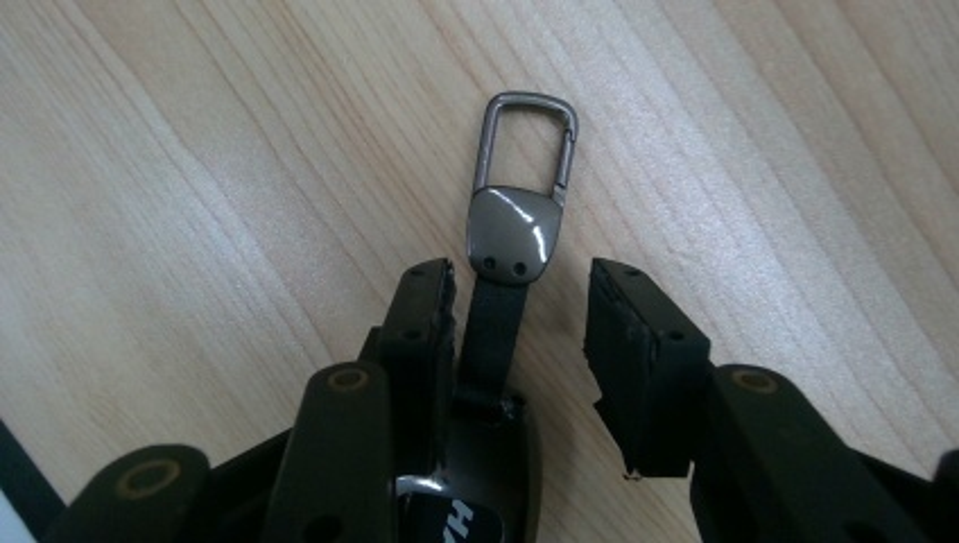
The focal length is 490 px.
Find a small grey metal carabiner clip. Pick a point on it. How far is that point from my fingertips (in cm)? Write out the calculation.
Where the fingertips would meet: pixel (517, 299), depth: about 11.2 cm
Small grey metal carabiner clip: pixel (514, 216), depth: about 10.8 cm
Forward = object depth - fingertip depth = 10.8 - 11.2 = -0.4 cm
Right of the fingertips: about -0.1 cm
Down from the fingertips: about -1.9 cm
Straight-line distance = sqrt(forward^2 + right^2 + down^2) = sqrt((-0.4)^2 + (-0.1)^2 + (-1.9)^2) = 1.9 cm
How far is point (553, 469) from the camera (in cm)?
12.4
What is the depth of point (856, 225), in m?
0.112
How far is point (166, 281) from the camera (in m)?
0.125
